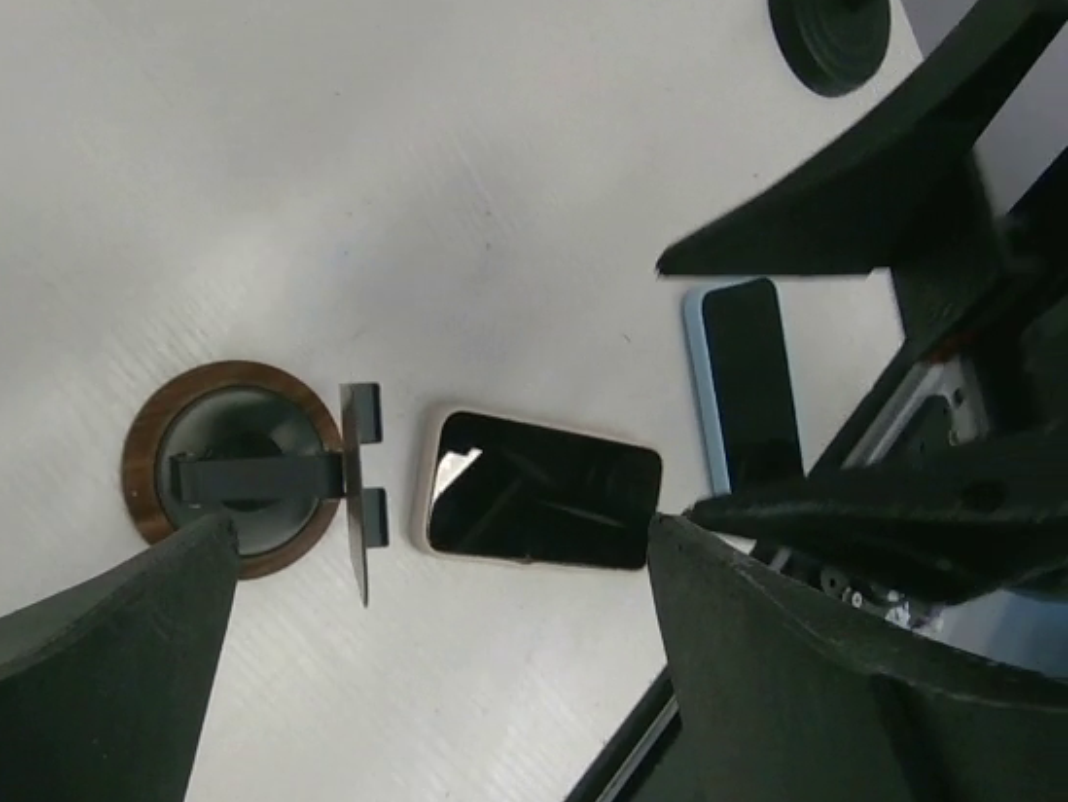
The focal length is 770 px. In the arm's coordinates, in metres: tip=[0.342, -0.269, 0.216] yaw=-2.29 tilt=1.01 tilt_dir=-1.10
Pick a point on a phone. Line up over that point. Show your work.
Phone: at (738, 351)
Where the gripper would land: (223, 493)
Gap right in the picture ≈ 0.312 m
Gap up in the picture ≈ 0.076 m
Picture right, in the arm's axes = (cos(yaw), sin(yaw)) = (cos(-2.29), sin(-2.29)) = (-0.659, -0.752)
Picture up, in the arm's axes = (-sin(yaw), cos(yaw)) = (0.752, -0.659)
Move = gap right × picture right + gap up × picture up = 0.312 × (-0.659, -0.752) + 0.076 × (0.752, -0.659) = (-0.148, -0.285) m
Goal = tip + move = (0.342, -0.269) + (-0.148, -0.285) = (0.194, -0.554) m
Length of the move = √((-0.148)² + (-0.285)²) = 0.321 m
Lined up to begin with (within 0.02 m)? 0.321 ≥ 0.02, so no
